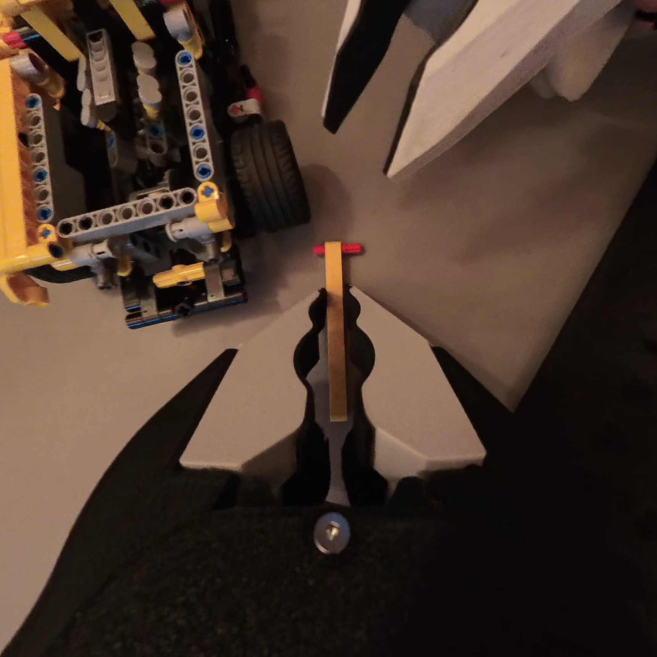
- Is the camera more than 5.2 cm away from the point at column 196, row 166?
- Yes
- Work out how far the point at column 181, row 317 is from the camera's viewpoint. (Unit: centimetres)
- ~14.3 cm
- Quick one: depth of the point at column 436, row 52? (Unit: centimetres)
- ~7.0 cm
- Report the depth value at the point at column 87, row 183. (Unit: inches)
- ~5.4 in
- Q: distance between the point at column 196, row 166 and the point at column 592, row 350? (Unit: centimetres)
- ~17.6 cm
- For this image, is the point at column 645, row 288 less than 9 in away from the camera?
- Yes
